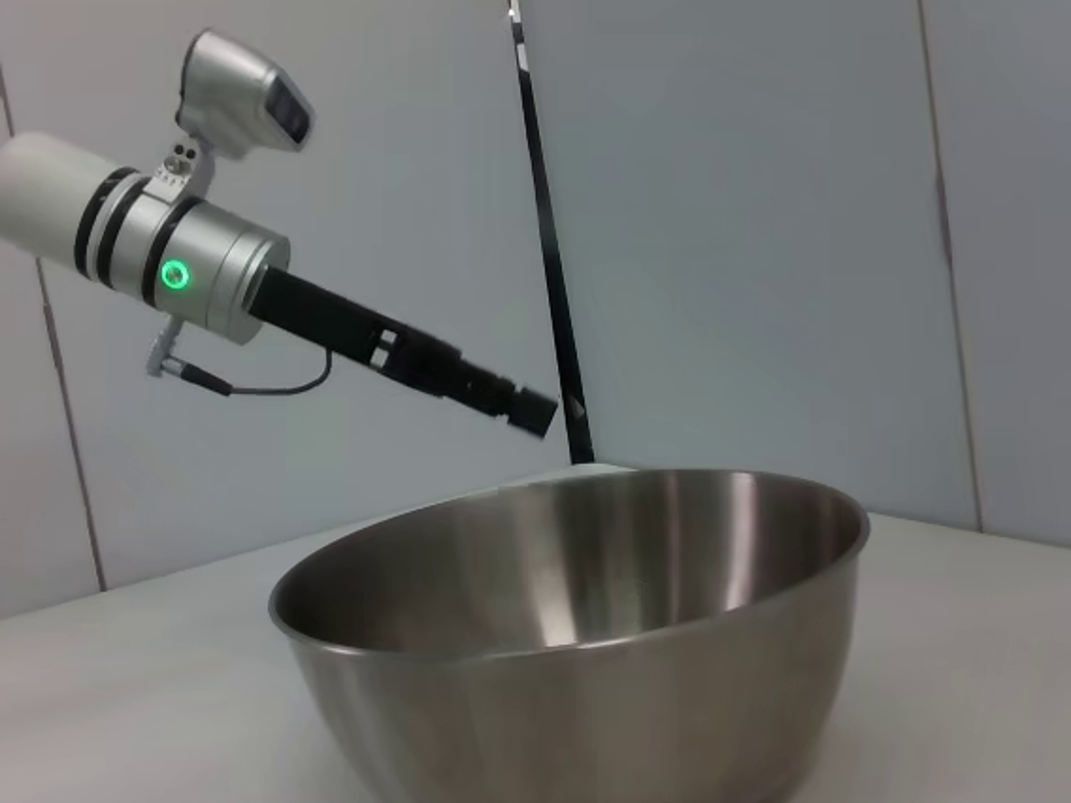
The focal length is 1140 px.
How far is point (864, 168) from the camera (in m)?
0.669
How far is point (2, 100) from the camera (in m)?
0.772
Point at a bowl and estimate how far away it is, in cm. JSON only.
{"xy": [615, 647], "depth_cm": 32.3}
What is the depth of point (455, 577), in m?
0.523
